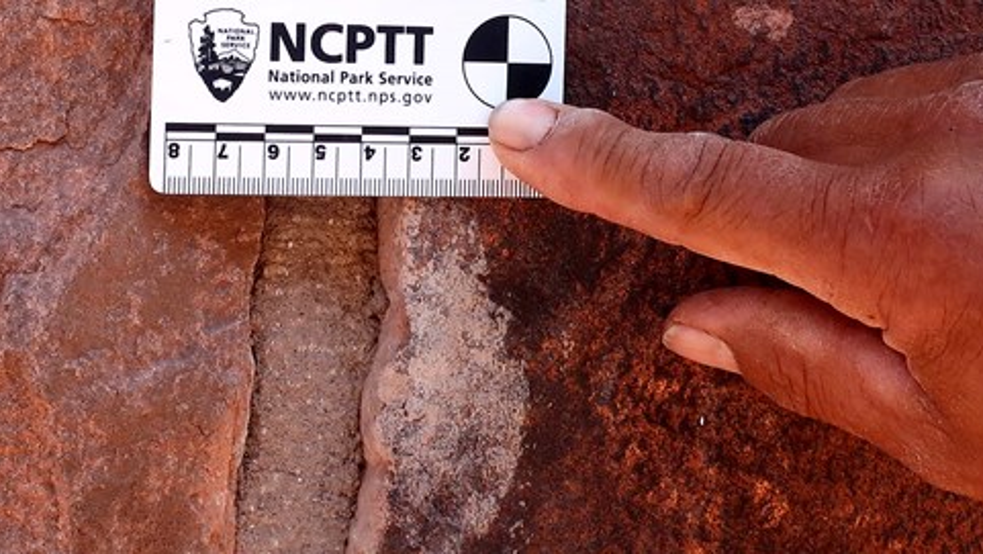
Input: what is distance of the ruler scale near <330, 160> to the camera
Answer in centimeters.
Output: 49.6
